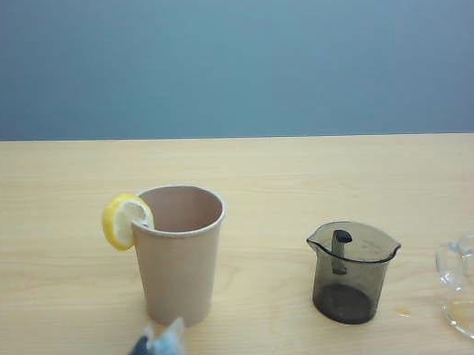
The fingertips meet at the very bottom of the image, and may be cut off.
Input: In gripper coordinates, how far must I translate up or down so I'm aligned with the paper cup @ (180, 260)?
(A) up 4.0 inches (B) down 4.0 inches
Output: (B) down 4.0 inches
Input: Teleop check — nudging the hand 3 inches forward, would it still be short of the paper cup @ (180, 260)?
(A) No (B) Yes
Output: (B) Yes
